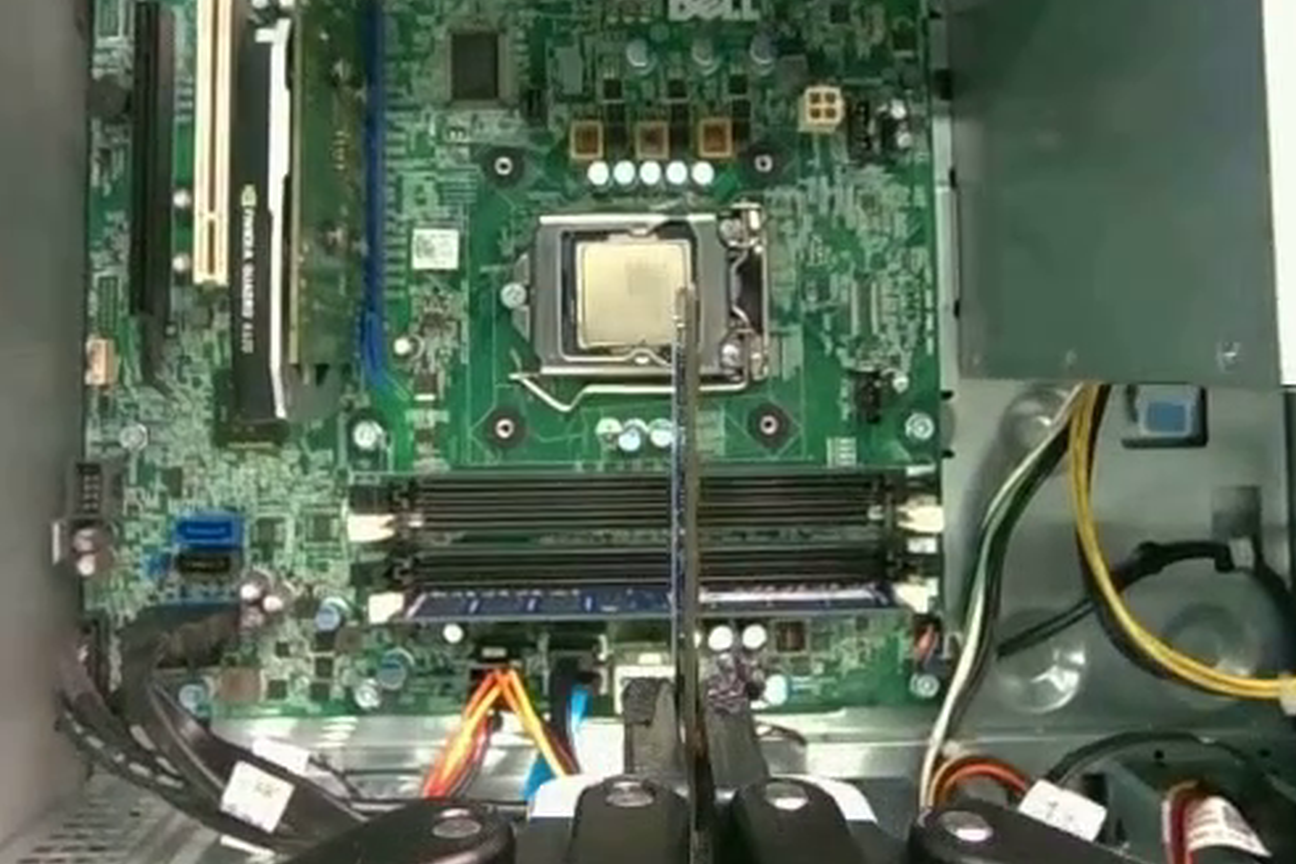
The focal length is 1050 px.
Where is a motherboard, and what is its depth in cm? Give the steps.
Location: (428, 143)
Edges: (88, 289), (933, 289)
Size in the image = 933 − 88 = 845 px
Physical size ≈ 24.3 cm
Depth = focal length × physical size ÷ size in the image = 1050 × 24.3 ÷ 845 = 30.2 cm
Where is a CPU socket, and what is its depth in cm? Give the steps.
Location: (604, 275)
Edges: (525, 305), (764, 295)
Size in the image = √((764 − 525)² + (305 − 295)²) = 239 px
Physical size ≈ 6.8 cm
Depth = focal length × physical size ÷ size in the image = 1050 × 6.8 ÷ 239 = 29.9 cm
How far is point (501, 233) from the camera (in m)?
0.301
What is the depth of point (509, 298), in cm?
29.8
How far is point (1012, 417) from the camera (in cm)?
31.1
